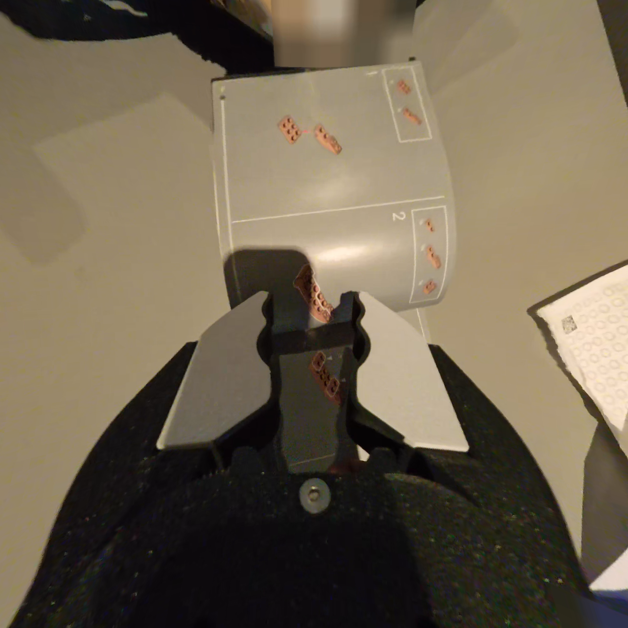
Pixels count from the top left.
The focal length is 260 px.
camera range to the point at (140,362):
17.7 cm
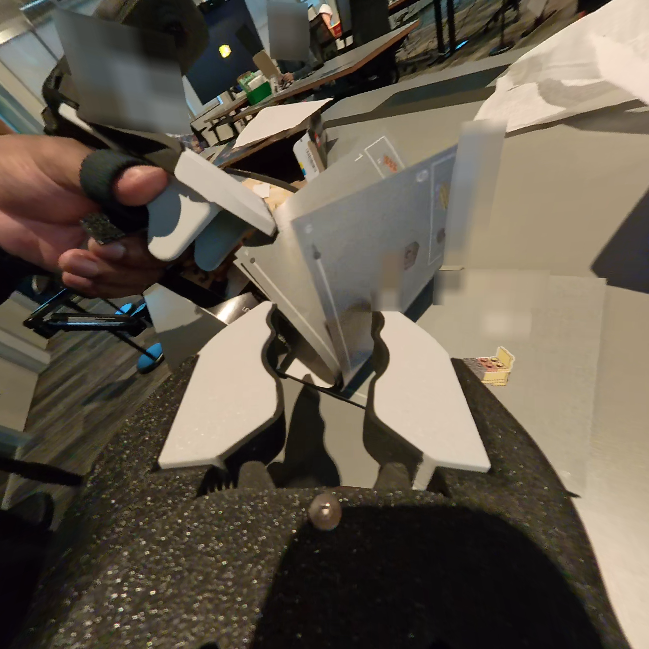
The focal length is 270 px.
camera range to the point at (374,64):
225.6 cm
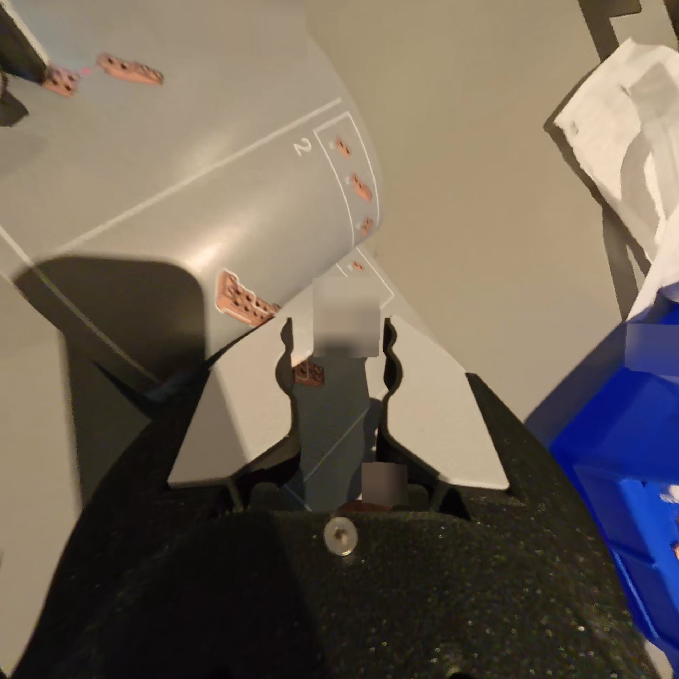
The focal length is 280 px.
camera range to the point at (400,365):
9.5 cm
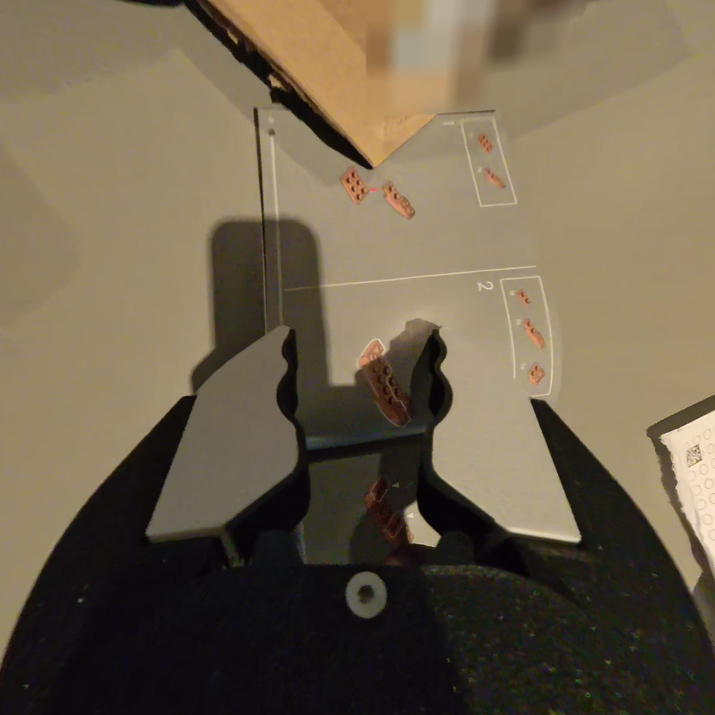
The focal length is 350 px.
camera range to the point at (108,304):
15.8 cm
